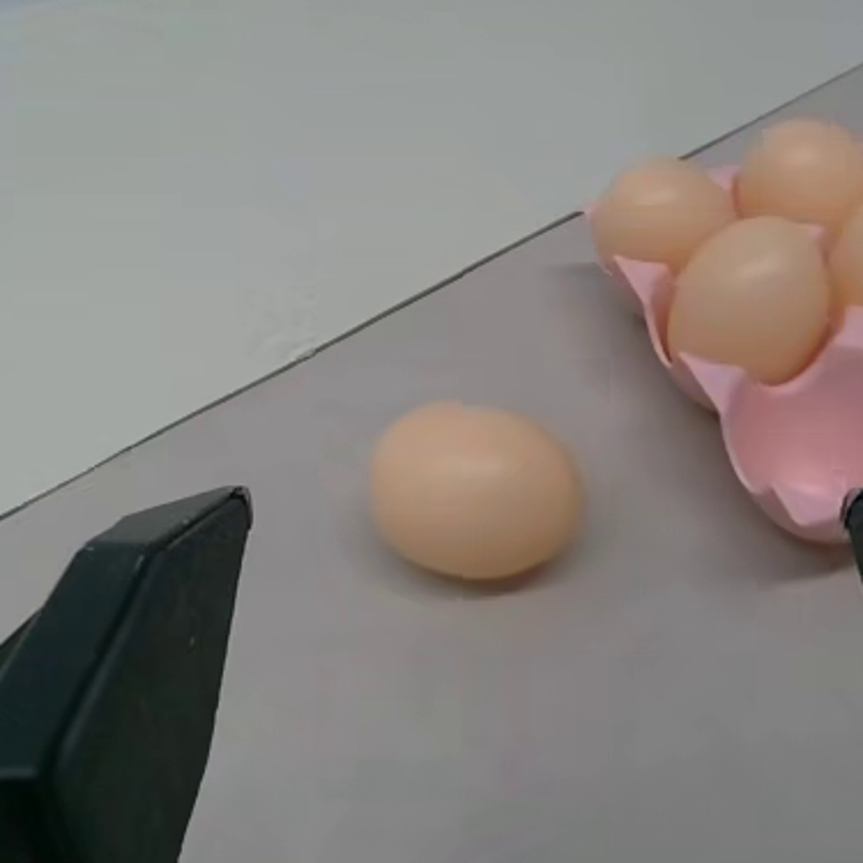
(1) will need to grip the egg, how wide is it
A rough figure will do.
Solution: I'd say 5 centimetres.
